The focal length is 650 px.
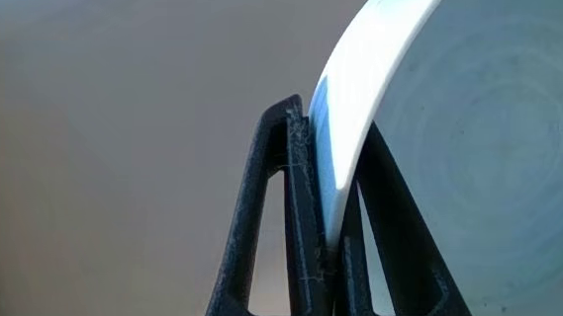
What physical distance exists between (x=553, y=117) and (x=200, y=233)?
0.755 feet

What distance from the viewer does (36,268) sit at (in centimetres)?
37.6

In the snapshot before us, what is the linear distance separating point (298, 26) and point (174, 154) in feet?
0.39

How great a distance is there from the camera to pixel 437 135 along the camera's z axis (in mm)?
175

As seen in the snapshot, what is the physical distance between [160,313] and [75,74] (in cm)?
18.3

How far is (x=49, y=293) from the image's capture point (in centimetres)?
36.7

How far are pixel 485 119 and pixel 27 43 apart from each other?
14.71 inches

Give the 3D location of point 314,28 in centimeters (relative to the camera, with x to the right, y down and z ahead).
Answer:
(2.1, -8.5, 42.2)

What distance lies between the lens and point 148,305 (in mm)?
354

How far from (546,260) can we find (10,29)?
0.39m

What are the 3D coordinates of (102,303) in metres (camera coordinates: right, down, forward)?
(-0.101, 0.082, 0.359)

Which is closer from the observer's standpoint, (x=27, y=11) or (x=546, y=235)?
(x=546, y=235)

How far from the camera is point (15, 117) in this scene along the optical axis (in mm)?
428

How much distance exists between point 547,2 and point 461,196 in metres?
0.06

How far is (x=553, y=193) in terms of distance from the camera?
0.19 metres

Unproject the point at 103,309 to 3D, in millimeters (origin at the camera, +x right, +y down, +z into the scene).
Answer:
(-100, 85, 357)

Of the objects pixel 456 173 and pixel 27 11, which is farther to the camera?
pixel 27 11

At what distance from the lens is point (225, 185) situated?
38.0 centimetres

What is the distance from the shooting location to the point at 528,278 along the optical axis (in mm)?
198

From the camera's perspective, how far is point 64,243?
0.38 m
